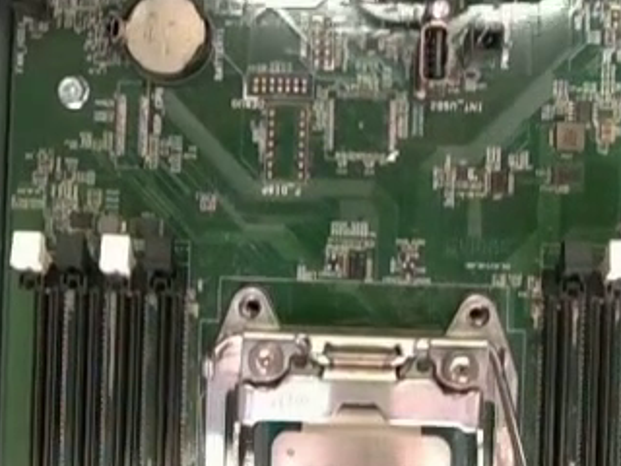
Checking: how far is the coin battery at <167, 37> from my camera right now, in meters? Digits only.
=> 0.187
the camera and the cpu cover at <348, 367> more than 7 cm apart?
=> Yes.
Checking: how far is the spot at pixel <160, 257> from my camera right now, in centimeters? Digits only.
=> 17.6
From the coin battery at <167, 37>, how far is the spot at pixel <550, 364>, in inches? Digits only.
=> 4.8
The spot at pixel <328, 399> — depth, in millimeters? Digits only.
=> 183
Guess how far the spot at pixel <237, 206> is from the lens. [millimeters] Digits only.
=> 191
